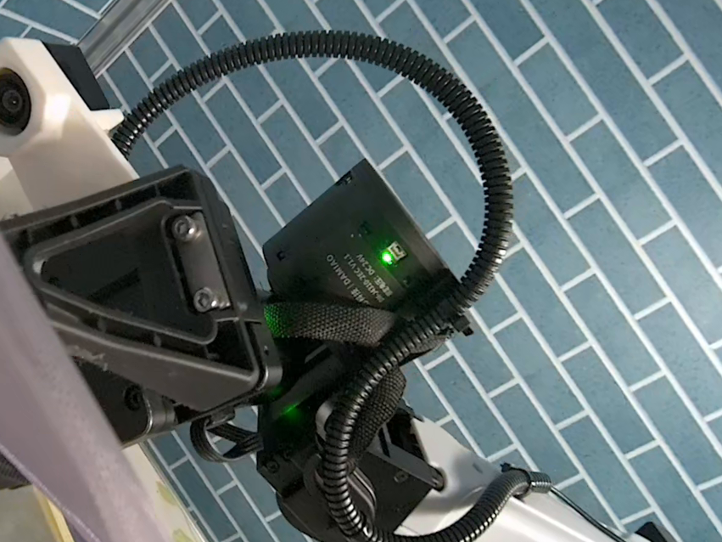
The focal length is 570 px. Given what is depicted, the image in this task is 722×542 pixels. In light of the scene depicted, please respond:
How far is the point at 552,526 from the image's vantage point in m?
0.31

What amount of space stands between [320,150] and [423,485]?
500mm

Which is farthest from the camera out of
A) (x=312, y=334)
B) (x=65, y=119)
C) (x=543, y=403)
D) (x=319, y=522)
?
(x=543, y=403)

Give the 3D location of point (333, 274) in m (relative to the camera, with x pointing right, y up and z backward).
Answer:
(-0.012, -0.002, -0.210)

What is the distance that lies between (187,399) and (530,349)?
2.104 ft

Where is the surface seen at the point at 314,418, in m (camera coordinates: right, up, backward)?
(-0.020, -0.054, -0.226)

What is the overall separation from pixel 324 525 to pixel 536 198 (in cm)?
53.8

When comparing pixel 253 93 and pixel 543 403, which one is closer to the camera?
pixel 253 93

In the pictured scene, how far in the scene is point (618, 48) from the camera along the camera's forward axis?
68.0 centimetres

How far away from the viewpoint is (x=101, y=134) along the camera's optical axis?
0.16 metres

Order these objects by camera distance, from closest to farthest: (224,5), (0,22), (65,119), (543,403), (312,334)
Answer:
1. (65,119)
2. (312,334)
3. (0,22)
4. (224,5)
5. (543,403)

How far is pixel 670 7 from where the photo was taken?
0.67 meters

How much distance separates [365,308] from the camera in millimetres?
207

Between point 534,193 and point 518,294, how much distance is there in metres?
0.11

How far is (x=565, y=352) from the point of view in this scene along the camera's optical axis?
73.2 cm

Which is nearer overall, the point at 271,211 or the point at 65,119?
the point at 65,119

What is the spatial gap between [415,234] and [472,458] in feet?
0.50

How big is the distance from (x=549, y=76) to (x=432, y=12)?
0.455 feet

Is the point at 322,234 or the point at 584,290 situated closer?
the point at 322,234

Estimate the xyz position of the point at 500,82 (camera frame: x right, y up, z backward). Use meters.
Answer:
(0.139, 0.191, -0.688)

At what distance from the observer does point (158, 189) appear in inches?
5.82

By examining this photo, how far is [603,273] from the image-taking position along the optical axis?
2.348ft

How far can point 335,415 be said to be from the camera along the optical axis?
21.4 centimetres
